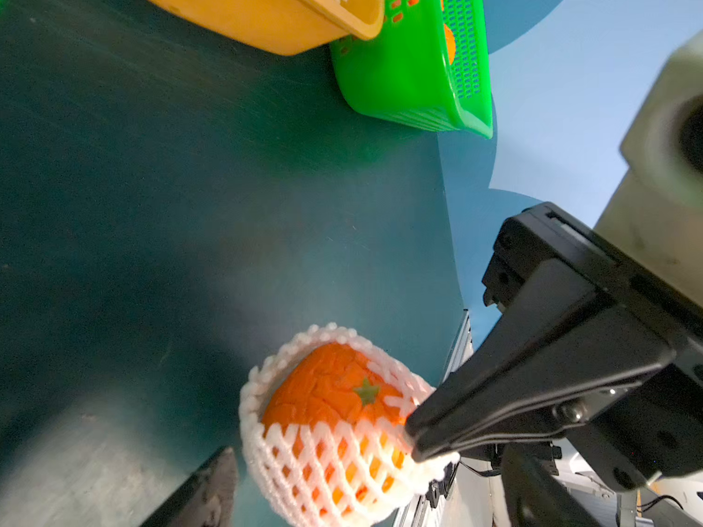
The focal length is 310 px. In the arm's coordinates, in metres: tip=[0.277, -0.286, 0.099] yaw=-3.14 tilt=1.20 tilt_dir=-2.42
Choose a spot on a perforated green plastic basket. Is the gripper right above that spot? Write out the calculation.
Perforated green plastic basket: pixel (398, 78)
Spot straight below the gripper: (279, 425)
Offset right in the image ≈ 0.090 m
Offset up in the image ≈ 0.196 m
Image right, in the arm's axes = (cos(yaw), sin(yaw)) = (cos(-3.14), sin(-3.14)) = (-1.000, -0.002)
Image up, in the arm's axes = (-sin(yaw), cos(yaw)) = (0.002, -1.000)
Move = offset right × image right + offset up × image up = 0.090 × (-1.000, -0.002) + 0.196 × (0.002, -1.000) = (-0.090, -0.196) m
New position = tip + move = (0.277, -0.286) + (-0.090, -0.196) = (0.187, -0.482) m
Distance to move = √((-0.090)² + (-0.196)²) = 0.216 m
Lined up (within 0.02 m)? 0.216 ≥ 0.02, so no
